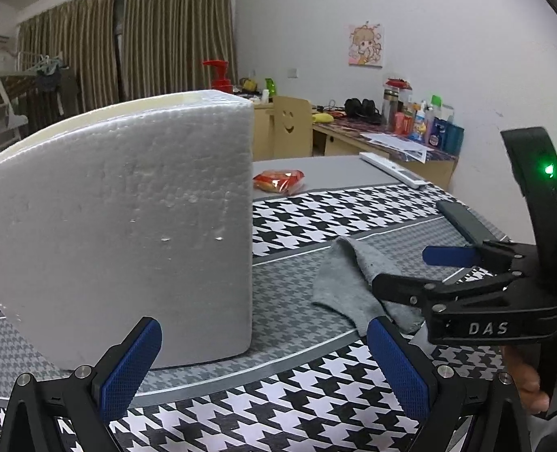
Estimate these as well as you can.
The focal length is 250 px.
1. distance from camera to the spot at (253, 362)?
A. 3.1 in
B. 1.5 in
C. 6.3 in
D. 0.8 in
C
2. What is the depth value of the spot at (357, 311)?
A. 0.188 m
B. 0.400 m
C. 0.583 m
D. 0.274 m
A
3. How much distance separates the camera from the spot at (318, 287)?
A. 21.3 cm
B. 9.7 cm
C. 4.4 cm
A
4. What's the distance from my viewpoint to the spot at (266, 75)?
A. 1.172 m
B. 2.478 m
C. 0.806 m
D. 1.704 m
B
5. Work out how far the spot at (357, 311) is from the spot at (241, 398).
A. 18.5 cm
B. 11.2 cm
B
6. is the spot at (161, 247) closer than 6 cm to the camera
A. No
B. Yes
A
